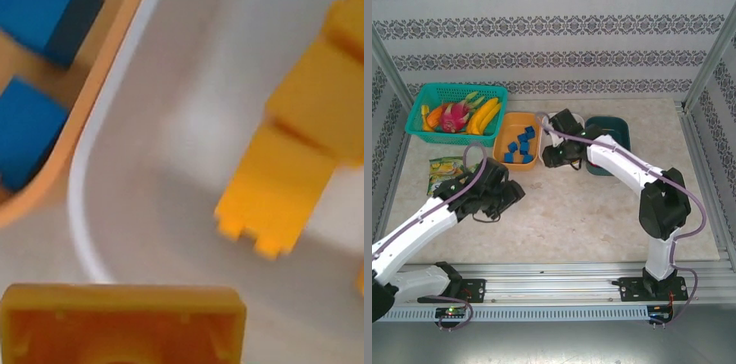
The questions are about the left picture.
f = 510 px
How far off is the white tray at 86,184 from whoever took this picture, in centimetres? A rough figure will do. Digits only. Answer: 17
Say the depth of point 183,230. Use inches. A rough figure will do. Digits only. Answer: 9
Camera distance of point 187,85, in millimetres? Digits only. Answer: 227
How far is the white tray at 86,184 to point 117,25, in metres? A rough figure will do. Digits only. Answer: 0.06
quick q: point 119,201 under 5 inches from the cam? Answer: no
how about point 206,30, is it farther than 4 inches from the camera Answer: yes
